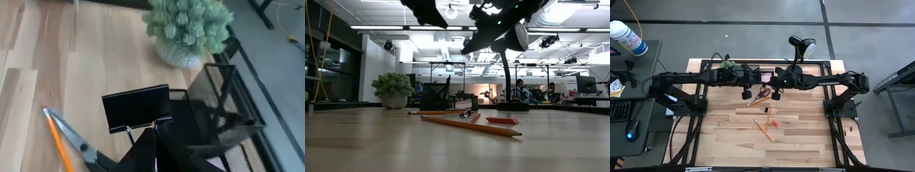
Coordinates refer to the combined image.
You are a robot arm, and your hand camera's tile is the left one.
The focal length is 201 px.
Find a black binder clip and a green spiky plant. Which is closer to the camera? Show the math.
Black binder clip: pixel (136, 107), depth ~ 11.0 cm
Green spiky plant: pixel (188, 20), depth ~ 30.9 cm
Depths: 11.0 < 30.9
Closer to the camera: black binder clip
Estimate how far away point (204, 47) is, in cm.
34.2
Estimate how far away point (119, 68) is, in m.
0.368
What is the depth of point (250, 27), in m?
2.427
